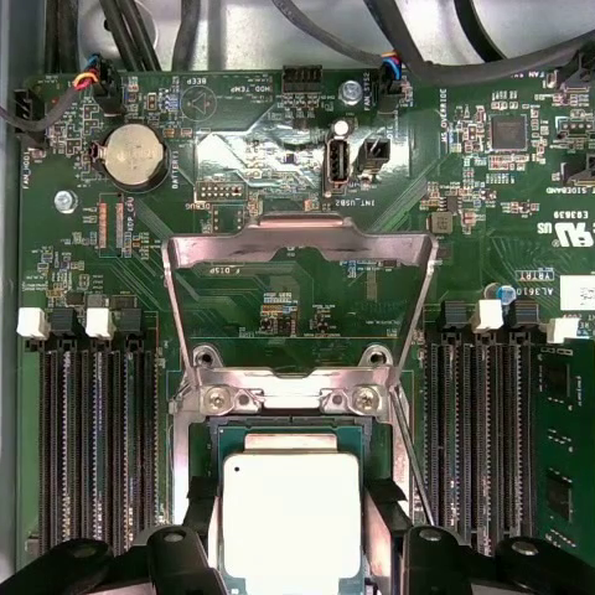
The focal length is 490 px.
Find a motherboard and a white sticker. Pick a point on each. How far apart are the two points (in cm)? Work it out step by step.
Motherboard: pixel (526, 176), depth: about 16.0 cm
White sticker: pixel (580, 290), depth: about 15.8 cm
Gap across the image: about 4.1 cm
Depth gap = 16.0 - 15.8 = 0.2 cm
Total distance = sqrt(gap across the image^2 + depth gap^2) = sqrt(4.1^2 + 0.2^2) = 4.1 cm
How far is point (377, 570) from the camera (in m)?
0.122
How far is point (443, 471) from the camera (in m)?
0.156
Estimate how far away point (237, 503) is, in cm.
14.9
